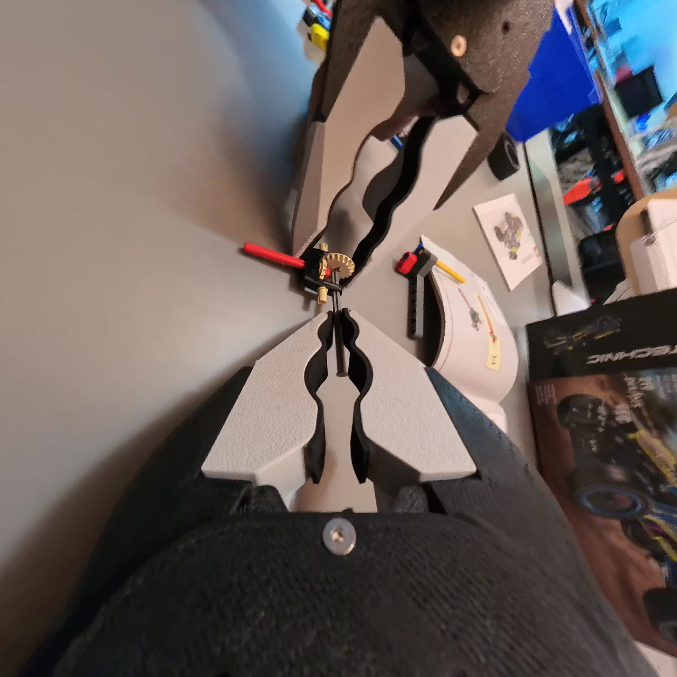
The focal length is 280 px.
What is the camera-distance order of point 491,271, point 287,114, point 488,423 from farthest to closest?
point 491,271 > point 287,114 > point 488,423

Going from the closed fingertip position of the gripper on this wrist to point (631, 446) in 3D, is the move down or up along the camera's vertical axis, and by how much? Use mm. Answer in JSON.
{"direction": "down", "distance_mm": 99}

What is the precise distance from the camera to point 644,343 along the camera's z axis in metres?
0.234

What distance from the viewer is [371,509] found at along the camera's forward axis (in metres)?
0.154

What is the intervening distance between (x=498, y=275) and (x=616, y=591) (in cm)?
28.1

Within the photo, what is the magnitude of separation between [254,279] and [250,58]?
0.480 feet

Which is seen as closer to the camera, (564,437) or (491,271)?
(564,437)

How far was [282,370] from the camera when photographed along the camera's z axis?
9.3cm

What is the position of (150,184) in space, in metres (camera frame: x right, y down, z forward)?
(-0.083, -0.068, 0.125)

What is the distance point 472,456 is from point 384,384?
1.18 inches

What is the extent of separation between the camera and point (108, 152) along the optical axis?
0.118m

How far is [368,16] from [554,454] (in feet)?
1.096

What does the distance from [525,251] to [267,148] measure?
353 millimetres

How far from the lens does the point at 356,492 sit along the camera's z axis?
5.94 inches

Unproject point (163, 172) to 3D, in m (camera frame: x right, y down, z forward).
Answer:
(-0.080, -0.076, 0.130)

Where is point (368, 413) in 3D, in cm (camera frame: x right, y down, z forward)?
(0.8, 2.1, 7.8)

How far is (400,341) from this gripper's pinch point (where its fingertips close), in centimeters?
6.5

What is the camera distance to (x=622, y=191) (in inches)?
56.90

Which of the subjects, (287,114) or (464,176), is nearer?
(464,176)

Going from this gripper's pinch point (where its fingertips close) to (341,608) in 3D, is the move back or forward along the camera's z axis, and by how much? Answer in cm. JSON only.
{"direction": "back", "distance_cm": 11.1}

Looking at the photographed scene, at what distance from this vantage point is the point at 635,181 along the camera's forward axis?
1.329m

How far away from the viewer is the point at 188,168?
13.7cm

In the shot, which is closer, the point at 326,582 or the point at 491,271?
the point at 326,582

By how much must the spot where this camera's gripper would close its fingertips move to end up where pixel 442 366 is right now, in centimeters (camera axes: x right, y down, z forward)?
(7.3, 3.4, 4.6)

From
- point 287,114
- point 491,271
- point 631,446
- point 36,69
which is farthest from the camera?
point 491,271

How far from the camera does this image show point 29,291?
3.76 inches

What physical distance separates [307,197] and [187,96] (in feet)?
0.272
